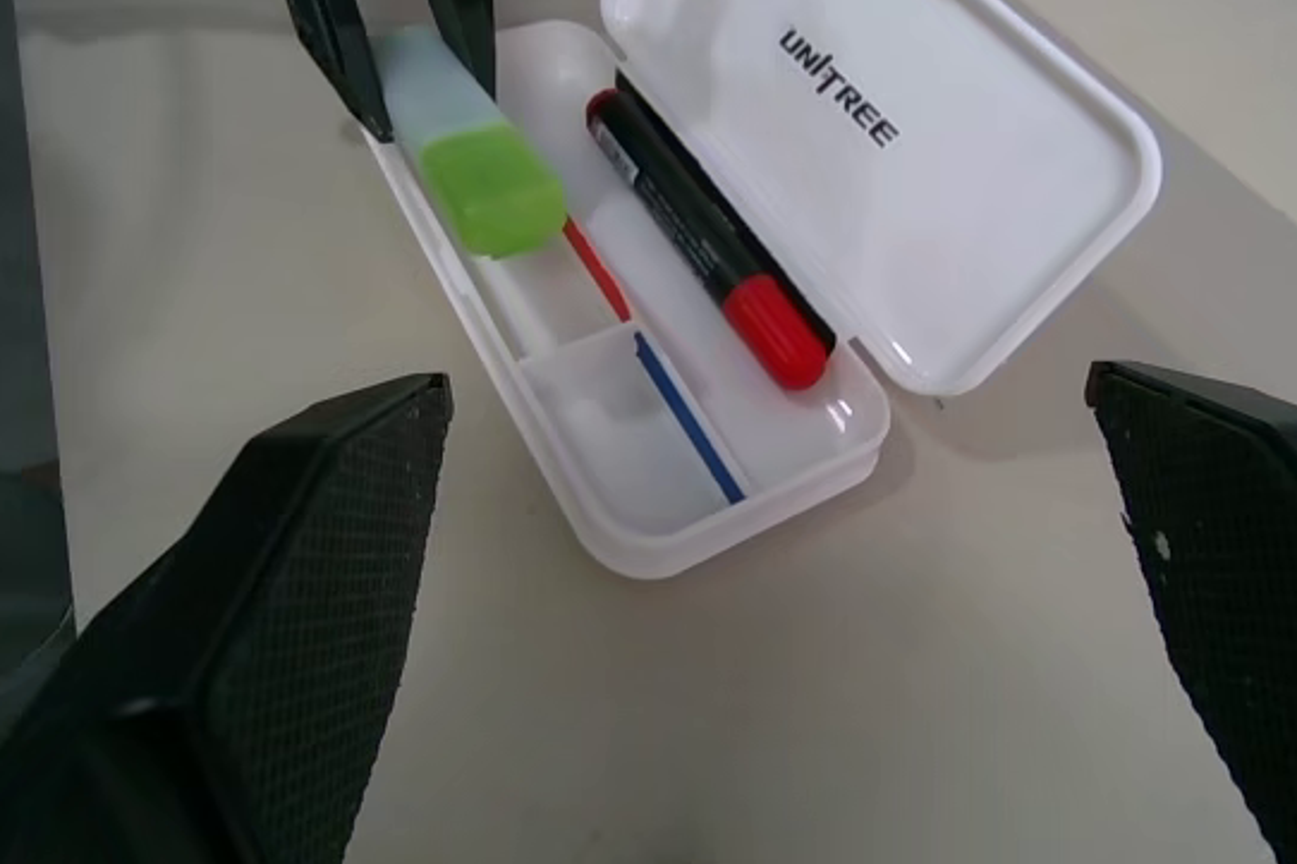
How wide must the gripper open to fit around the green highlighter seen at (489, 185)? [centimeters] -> 3 cm
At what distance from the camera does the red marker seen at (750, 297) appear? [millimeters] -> 274 mm
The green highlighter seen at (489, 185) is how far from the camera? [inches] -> 10 in
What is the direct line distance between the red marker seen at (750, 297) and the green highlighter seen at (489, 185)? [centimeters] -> 8 cm
